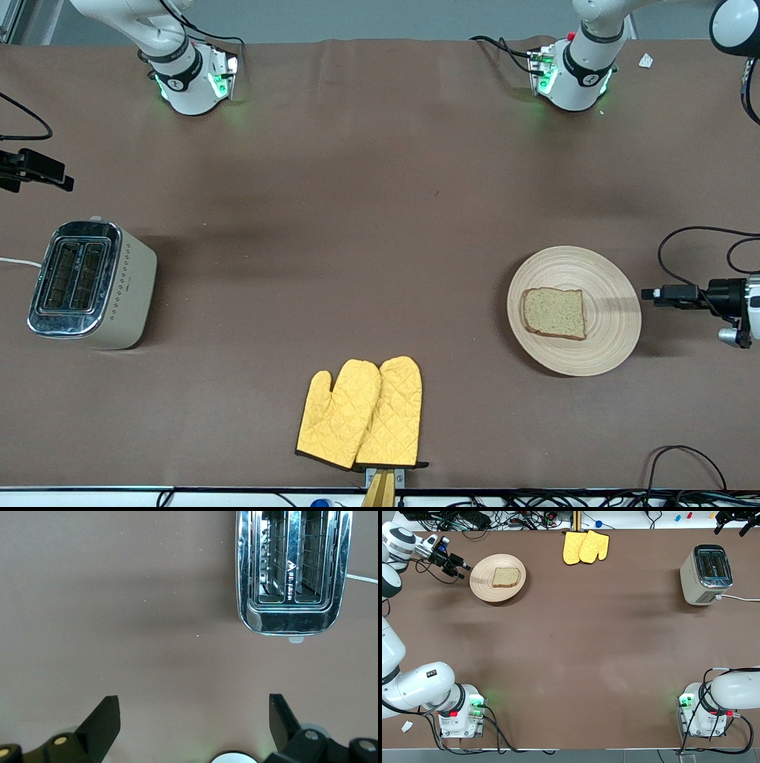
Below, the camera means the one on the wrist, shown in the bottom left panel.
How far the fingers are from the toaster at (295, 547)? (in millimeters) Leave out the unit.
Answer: 264
